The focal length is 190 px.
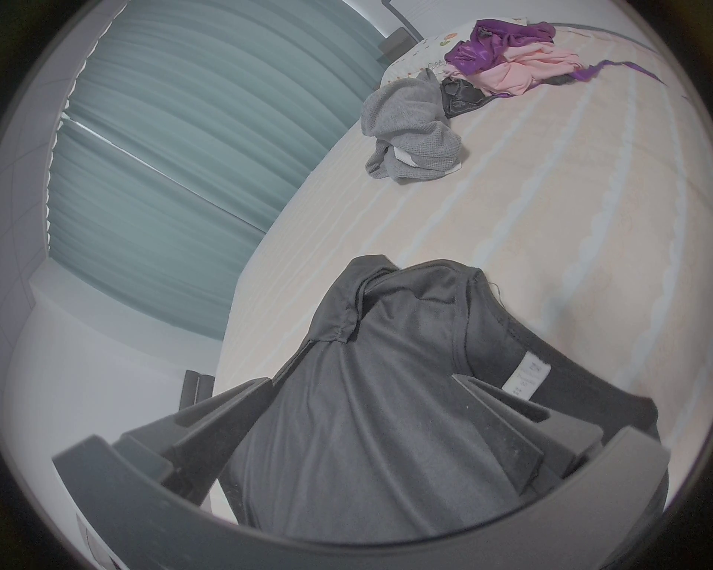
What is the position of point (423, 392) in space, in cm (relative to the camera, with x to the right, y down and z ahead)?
(5.5, 8.7, 14.0)

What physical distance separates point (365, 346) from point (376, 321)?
3.0 centimetres

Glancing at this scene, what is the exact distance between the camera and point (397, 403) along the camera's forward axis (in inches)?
5.92

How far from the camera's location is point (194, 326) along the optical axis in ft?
5.90

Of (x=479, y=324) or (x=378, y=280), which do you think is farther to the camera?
(x=378, y=280)

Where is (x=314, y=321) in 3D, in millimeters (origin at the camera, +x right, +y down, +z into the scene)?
(-58, 50, 262)

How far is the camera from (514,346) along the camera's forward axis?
0.10m

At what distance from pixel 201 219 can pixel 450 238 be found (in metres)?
1.69

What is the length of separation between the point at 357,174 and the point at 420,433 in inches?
20.05

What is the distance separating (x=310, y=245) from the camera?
0.45 m

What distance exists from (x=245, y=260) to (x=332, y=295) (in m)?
1.60

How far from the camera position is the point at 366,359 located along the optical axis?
0.20 m

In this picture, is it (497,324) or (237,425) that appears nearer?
(237,425)

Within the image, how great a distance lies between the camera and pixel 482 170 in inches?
7.30

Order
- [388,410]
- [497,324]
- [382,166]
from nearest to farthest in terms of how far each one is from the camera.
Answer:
1. [497,324]
2. [388,410]
3. [382,166]

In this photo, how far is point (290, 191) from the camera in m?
1.28

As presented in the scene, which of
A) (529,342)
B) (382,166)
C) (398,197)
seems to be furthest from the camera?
(382,166)

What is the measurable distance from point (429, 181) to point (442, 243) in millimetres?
115

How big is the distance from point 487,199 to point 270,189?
4.699 ft

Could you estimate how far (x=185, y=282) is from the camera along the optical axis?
1452 mm

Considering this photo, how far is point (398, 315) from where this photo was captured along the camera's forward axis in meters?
0.19

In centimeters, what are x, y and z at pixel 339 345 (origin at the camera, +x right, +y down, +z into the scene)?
(-2.0, 7.5, 23.2)

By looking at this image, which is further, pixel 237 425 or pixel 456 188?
pixel 456 188
